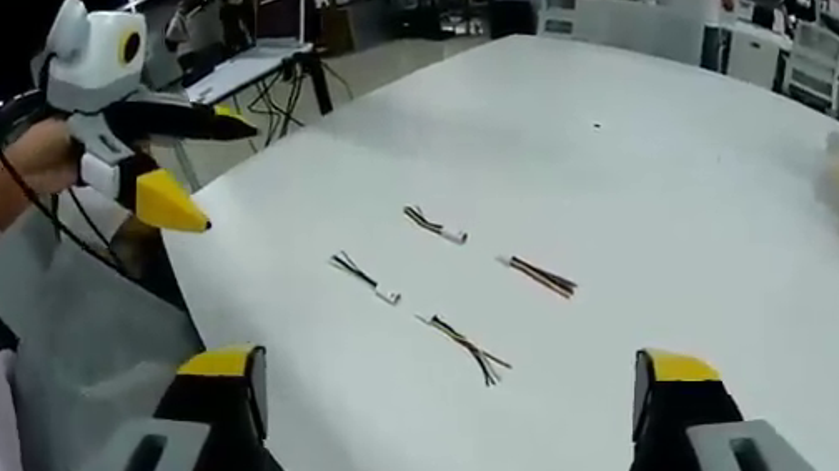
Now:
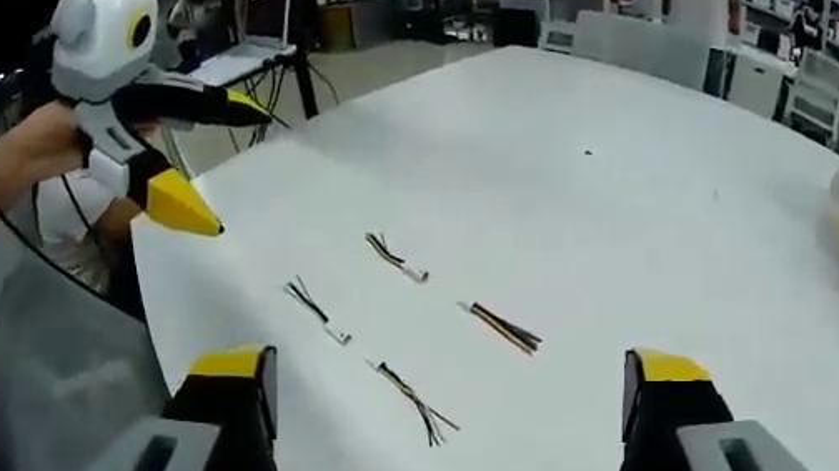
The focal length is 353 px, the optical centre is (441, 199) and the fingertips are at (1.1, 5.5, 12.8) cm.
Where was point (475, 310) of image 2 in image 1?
[513, 263]
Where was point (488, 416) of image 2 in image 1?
[536, 354]
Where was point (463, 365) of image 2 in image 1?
[508, 311]
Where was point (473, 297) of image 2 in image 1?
[510, 253]
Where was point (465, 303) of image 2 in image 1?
[504, 258]
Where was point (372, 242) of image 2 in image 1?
[409, 213]
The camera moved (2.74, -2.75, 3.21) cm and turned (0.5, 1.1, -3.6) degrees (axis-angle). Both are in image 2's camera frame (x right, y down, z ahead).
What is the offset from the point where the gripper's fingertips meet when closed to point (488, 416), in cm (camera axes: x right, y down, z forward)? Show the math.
In image 1: (536, 354)
Lens distortion: too large to triangulate
Estimated depth ≈ 20.9 cm
Right of the camera ≈ 3.3 cm
Down from the camera ≈ 15.0 cm
From the fingertips = (right, down, depth) - fingertips = (3.3, 15.0, 20.9) - (1.1, 5.5, 12.8) = (2.2, 9.5, 8.1) cm
Would closing now pinch that exact spot? no
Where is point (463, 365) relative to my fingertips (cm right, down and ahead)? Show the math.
In image 1: (508, 311)
Lens distortion: too large to triangulate
Estimated depth ≈ 24.6 cm
Right of the camera ≈ 1.7 cm
Down from the camera ≈ 12.6 cm
From the fingertips = (right, down, depth) - fingertips = (1.7, 12.6, 24.6) - (1.1, 5.5, 12.8) = (0.6, 7.1, 11.8) cm
Would closing now pinch that exact spot? no
